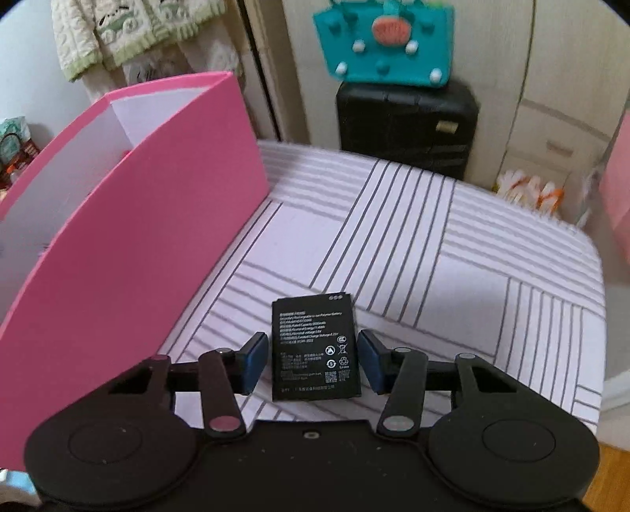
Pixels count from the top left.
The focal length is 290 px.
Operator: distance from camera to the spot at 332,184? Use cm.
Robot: About 24.3 cm from the camera.
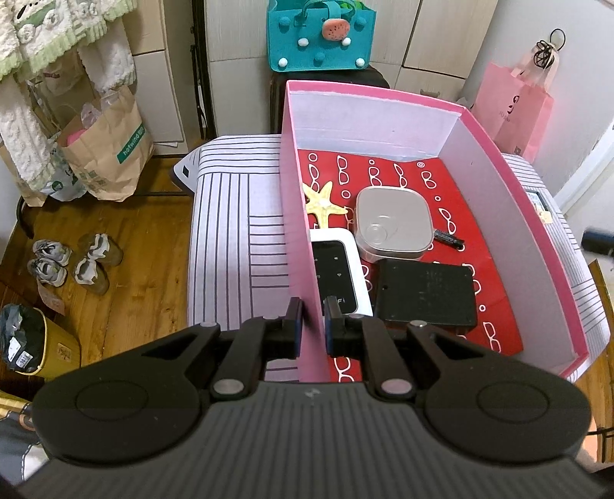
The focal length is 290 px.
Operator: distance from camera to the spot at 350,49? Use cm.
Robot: About 70.6 cm from the camera.
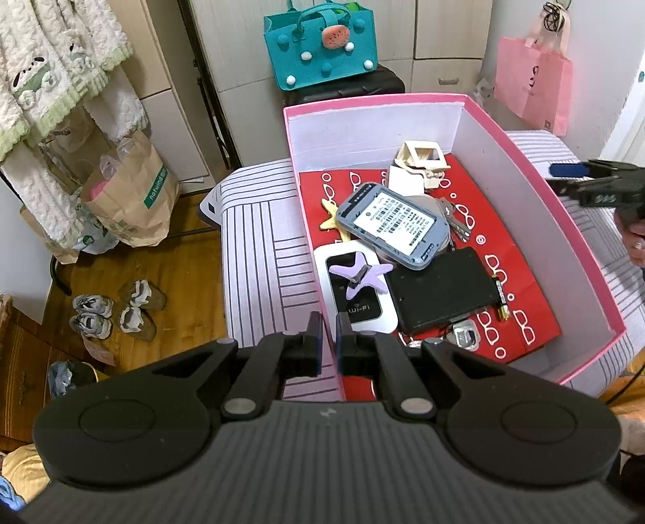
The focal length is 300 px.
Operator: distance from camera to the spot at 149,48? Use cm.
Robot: About 73.6 cm from the camera.
